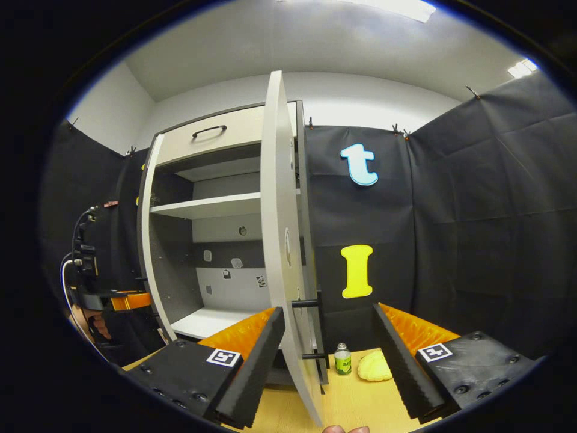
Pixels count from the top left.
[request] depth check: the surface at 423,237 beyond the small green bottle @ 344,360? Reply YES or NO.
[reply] YES
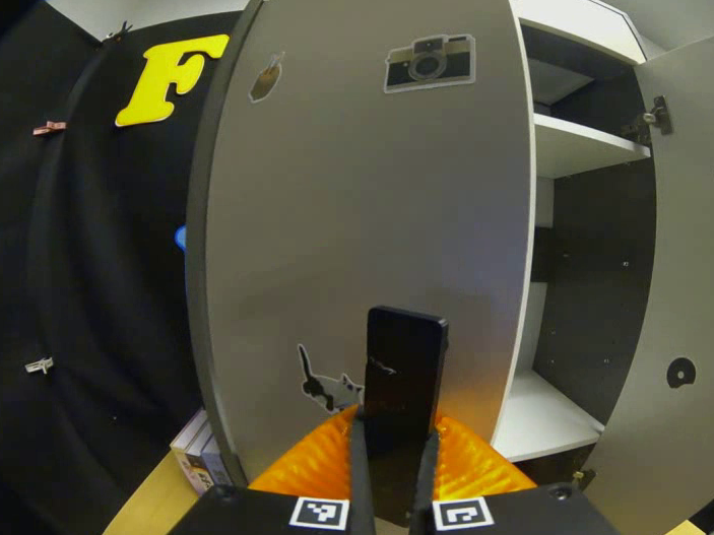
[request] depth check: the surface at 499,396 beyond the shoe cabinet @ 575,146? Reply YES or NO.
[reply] NO
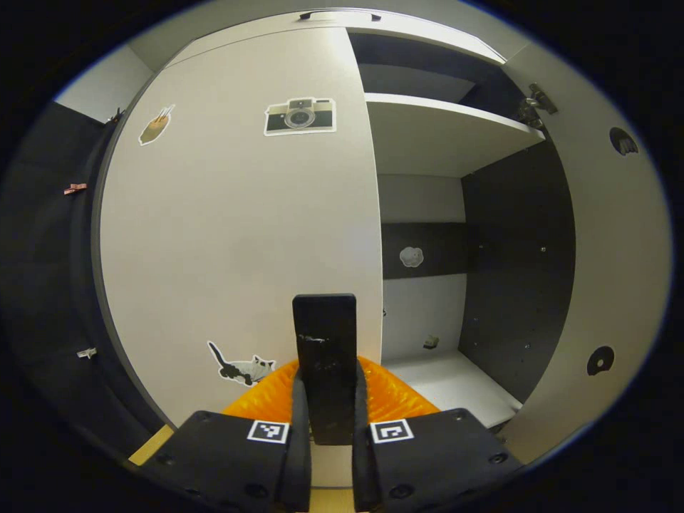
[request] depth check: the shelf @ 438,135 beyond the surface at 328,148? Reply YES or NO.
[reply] YES
